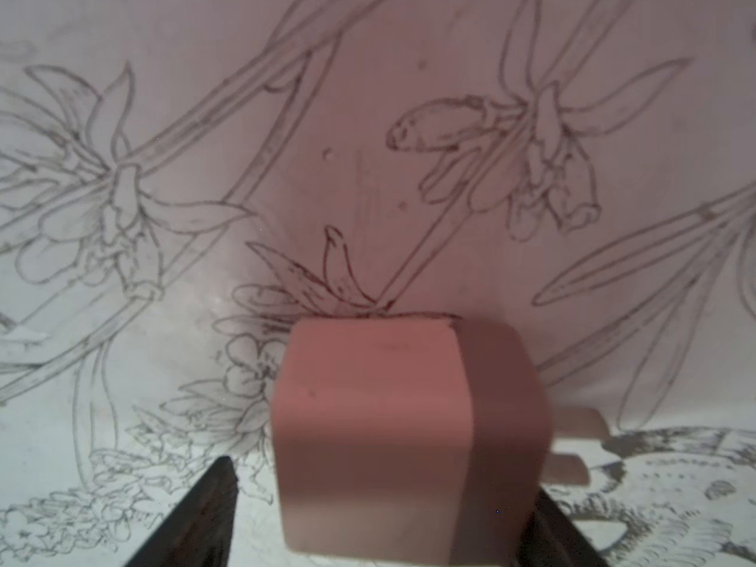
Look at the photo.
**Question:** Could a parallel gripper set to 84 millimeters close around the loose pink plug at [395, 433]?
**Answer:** yes

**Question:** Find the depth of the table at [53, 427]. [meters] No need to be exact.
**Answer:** 0.10 meters

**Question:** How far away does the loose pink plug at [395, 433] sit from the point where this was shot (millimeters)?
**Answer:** 63 millimeters

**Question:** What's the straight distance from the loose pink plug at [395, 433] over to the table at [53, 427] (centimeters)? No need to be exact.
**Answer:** 9 centimeters

